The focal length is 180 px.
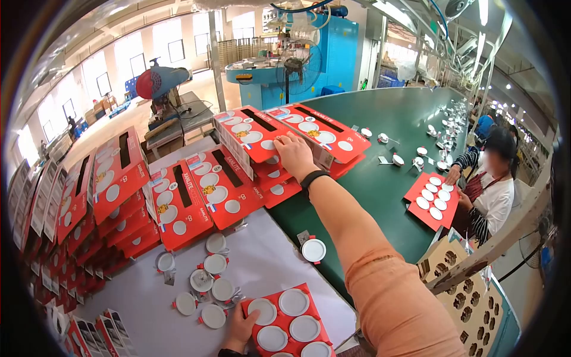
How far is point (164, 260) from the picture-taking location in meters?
0.483

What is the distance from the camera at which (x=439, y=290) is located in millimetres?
256

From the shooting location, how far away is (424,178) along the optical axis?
30.57 inches

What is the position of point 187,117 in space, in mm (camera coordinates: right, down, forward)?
(-798, -535, 1254)

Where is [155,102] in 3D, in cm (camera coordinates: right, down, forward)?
(-112.2, -70.3, 115.6)

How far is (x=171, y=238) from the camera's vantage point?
1.507 feet

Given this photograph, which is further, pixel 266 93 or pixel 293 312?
pixel 266 93

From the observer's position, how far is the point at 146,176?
30.3cm

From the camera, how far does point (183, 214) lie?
0.511 meters

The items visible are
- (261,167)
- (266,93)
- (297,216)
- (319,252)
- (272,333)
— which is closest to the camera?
(272,333)

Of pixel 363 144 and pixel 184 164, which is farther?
pixel 184 164

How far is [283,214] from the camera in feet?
2.114

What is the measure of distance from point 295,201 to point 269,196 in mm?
94

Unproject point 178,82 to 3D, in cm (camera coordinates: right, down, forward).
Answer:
(-85.3, -79.9, 109.9)

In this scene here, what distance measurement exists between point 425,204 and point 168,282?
41.16 inches

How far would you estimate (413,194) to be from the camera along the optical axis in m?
0.685

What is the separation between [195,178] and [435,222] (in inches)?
38.46

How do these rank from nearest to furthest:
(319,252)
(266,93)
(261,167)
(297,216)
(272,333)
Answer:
(272,333), (319,252), (261,167), (297,216), (266,93)

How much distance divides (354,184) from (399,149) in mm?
552

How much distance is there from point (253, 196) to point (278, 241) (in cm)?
16.8

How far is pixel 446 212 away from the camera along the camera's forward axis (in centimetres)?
58.2

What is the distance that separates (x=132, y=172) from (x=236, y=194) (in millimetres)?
331

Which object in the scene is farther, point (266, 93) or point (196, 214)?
point (266, 93)
